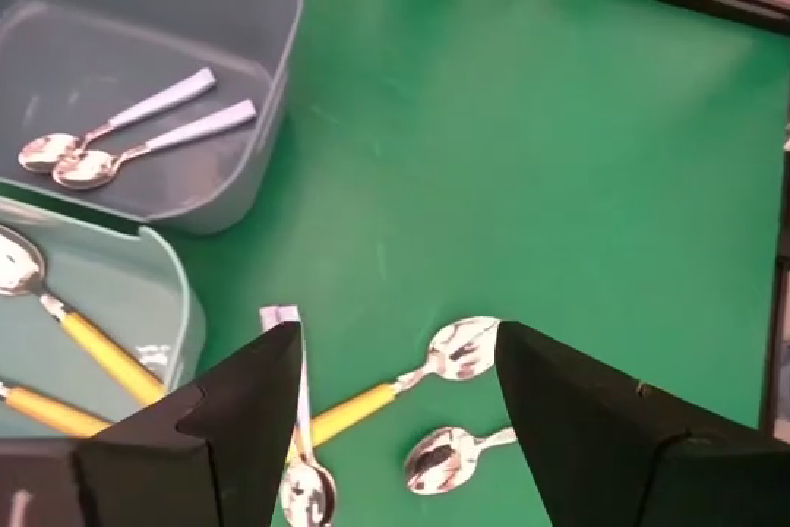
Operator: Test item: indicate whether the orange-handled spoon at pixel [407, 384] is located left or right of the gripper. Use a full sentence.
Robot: The orange-handled spoon at pixel [407, 384] is positioned to the gripper's right.
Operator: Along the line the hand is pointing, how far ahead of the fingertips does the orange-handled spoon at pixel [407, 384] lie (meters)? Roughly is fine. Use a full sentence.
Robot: Moving straight along its axis, the tool tip reaches the level of the orange-handled spoon at pixel [407, 384] after 0.20 m.
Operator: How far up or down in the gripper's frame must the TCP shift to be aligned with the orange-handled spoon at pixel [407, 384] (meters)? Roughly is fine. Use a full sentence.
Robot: The up/down offset of the orange-handled spoon at pixel [407, 384] from the tool axis, in gripper coordinates, is 0.14 m down.
